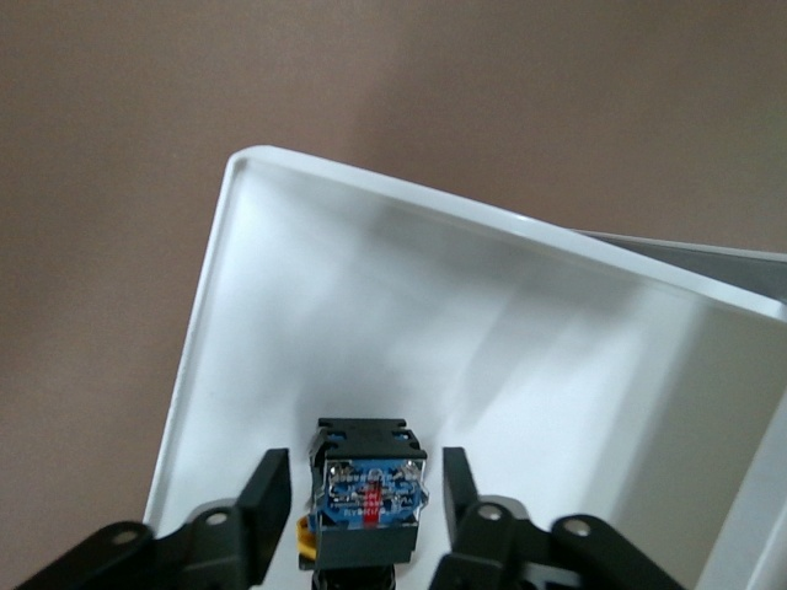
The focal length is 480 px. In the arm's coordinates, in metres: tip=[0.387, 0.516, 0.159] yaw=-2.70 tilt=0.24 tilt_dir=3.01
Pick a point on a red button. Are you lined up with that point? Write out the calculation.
Red button: pixel (368, 498)
Spot straight below the gripper: (365, 470)
Gap right in the image ≈ 0.001 m
Gap up in the image ≈ -0.008 m
Image right, in the arm's axes = (cos(yaw), sin(yaw)) = (cos(-2.70), sin(-2.70)) = (-0.904, -0.427)
Image up, in the arm's axes = (-sin(yaw), cos(yaw)) = (0.427, -0.904)
Move = gap right * image right + gap up * image up = 0.001 * (-0.904, -0.427) + (-0.008) * (0.427, -0.904) = (-0.004, 0.007) m
New position = tip + move = (0.387, 0.516) + (-0.004, 0.007) = (0.383, 0.523) m
Distance to move = sqrt((-0.004)^2 + 0.007^2) = 0.008 m
Lined up (within 0.02 m)? 0.008 < 0.02, so yes
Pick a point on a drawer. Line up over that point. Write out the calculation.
Drawer: pixel (221, 309)
Spot straight below the gripper: (365, 470)
Gap right in the image ≈ -0.046 m
Gap up in the image ≈ 0.053 m
Image right, in the arm's axes = (cos(yaw), sin(yaw)) = (cos(-2.70), sin(-2.70)) = (-0.904, -0.427)
Image up, in the arm's axes = (-sin(yaw), cos(yaw)) = (0.427, -0.904)
Move = gap right * image right + gap up * image up = -0.046 * (-0.904, -0.427) + 0.053 * (0.427, -0.904) = (0.064, -0.028) m
New position = tip + move = (0.387, 0.516) + (0.064, -0.028) = (0.451, 0.488) m
Distance to move = sqrt(0.064^2 + (-0.028)^2) = 0.070 m
Lined up already (within 0.02 m)? 0.070 >= 0.02, so no
